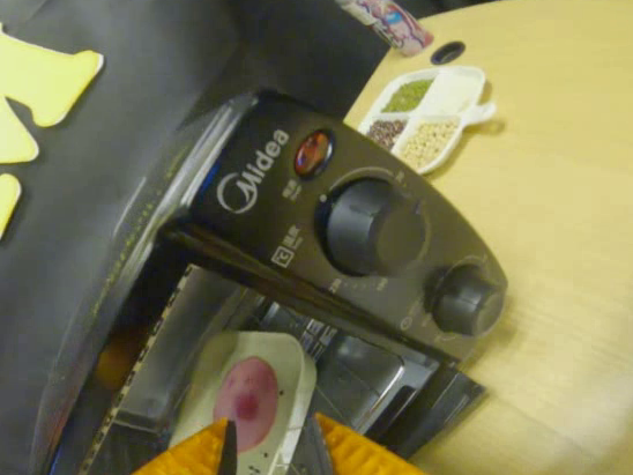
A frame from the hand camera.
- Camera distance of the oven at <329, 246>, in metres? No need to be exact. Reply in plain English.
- The depth of the oven at <329, 246> is 0.12m.
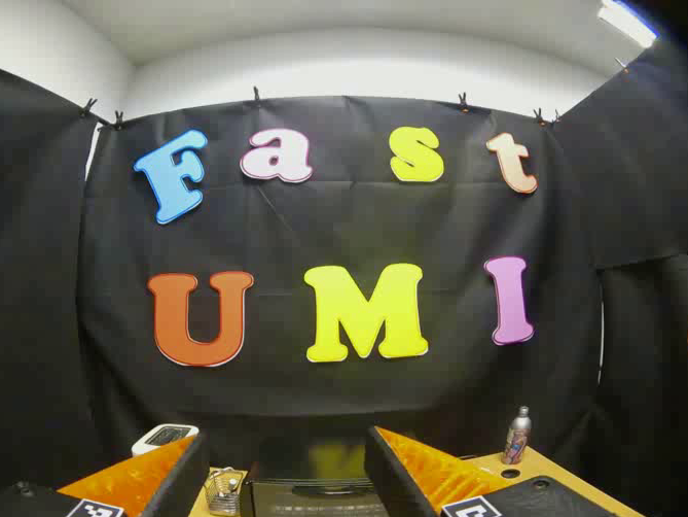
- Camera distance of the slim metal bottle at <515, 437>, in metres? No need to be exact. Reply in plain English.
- The depth of the slim metal bottle at <515, 437> is 0.59m.
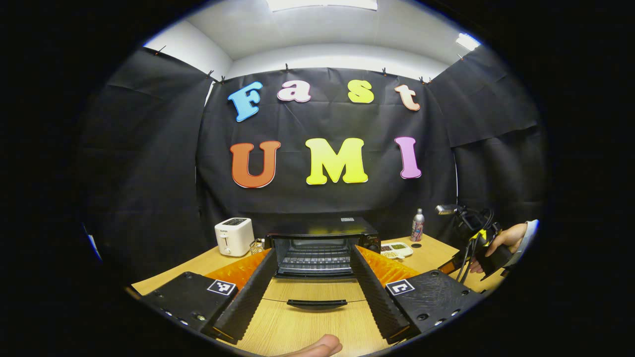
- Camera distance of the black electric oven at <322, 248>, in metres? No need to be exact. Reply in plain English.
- The depth of the black electric oven at <322, 248> is 0.55m.
